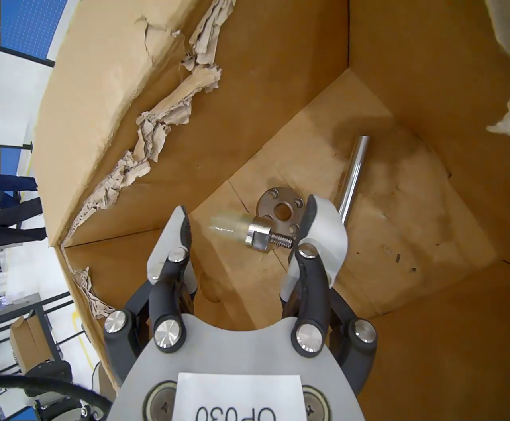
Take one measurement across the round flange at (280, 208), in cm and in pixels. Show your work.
Real size ≈ 5.2 cm
Edge pixels: (273, 230), (287, 187)
Size in pixels = √((287 − 273)² + (230 − 187)²) = 45 px
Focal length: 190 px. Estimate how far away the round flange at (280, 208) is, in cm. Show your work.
Depth = focal length × real size ÷ size in pixels = 190 × 5.2 ÷ 45 = 22.0 cm
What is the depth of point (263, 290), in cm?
24.5
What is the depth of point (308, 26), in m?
0.113
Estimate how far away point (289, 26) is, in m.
0.105
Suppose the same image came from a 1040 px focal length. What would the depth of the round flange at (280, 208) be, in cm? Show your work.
Depth = focal length × real size ÷ size in pixels = 1040 × 5.2 ÷ 45 = 120.2 cm
